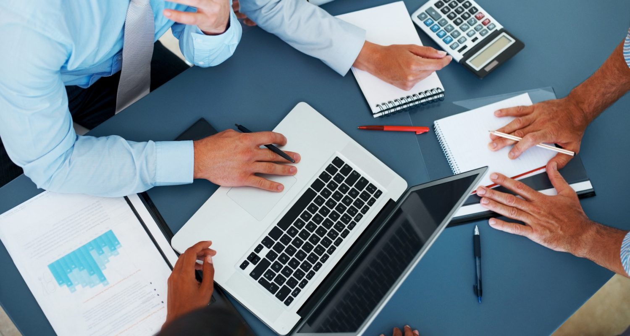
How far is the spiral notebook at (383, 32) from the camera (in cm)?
115.5
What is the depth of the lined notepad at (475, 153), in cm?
110.4
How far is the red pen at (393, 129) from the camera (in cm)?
110.8
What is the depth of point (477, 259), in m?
1.03
